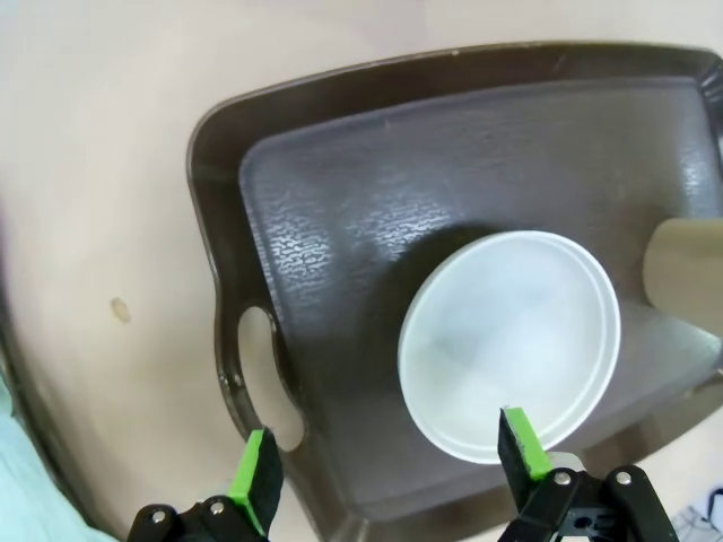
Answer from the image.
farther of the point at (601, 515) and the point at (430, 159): point at (430, 159)
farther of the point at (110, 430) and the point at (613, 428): point at (613, 428)
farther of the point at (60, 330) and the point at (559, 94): point at (559, 94)
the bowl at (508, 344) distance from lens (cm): 22
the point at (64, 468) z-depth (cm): 20
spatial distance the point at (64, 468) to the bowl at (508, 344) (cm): 29
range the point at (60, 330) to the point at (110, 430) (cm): 7
